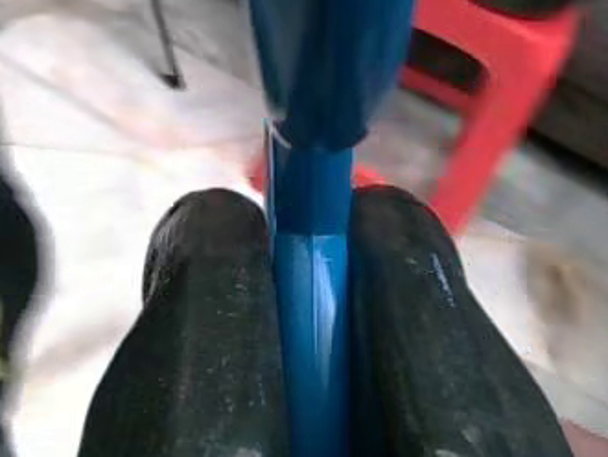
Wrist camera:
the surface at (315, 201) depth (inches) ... 3.0
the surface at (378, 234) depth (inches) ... 3.1
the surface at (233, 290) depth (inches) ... 2.9
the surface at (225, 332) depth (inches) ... 2.7
